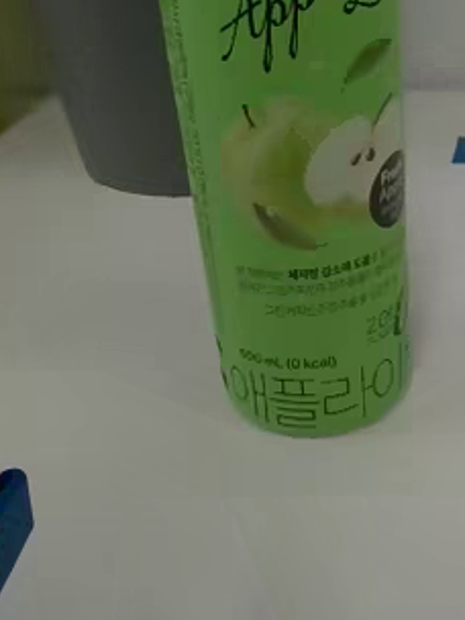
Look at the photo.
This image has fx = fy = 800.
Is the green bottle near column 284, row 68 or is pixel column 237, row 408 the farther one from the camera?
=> pixel column 237, row 408
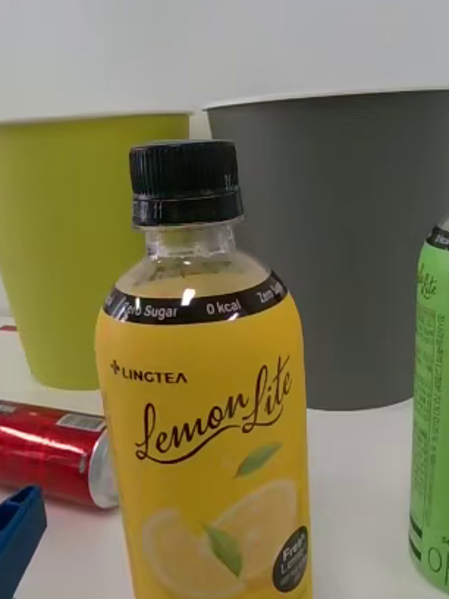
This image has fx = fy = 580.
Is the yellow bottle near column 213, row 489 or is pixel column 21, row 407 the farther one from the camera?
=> pixel column 21, row 407
